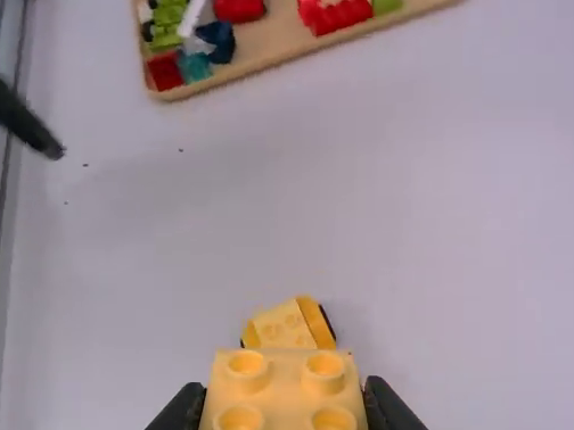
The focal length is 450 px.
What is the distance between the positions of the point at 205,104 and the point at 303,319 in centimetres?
28.5

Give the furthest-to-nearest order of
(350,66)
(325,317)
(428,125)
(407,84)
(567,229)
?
(350,66)
(407,84)
(428,125)
(567,229)
(325,317)

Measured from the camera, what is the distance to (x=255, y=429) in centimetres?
7.6

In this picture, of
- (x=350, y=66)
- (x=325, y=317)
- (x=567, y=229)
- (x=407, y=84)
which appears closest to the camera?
(x=325, y=317)

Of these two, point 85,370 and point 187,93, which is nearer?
point 85,370

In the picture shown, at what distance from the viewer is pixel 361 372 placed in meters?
0.291

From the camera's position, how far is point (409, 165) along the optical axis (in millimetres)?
380

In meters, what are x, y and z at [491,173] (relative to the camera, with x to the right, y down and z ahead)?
(0.164, -0.033, 0.360)

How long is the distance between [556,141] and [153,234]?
34.6 centimetres

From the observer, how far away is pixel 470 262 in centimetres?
32.0

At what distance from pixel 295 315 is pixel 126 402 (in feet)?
0.464

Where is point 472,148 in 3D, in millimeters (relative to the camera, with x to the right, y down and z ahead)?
(155, -55, 378)

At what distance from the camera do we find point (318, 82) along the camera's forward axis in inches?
18.18

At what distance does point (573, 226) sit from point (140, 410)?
336 mm

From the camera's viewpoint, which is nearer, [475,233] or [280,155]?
[475,233]

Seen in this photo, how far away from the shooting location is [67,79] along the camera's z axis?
1.826 ft

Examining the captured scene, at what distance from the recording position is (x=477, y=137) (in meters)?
0.384

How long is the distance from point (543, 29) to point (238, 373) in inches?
19.29

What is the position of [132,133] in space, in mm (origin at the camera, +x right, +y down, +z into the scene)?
(-162, -85, 473)

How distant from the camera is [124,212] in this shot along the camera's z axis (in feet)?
1.355

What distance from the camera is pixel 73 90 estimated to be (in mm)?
539

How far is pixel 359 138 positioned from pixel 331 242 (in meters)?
0.111

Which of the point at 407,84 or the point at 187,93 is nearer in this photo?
the point at 407,84
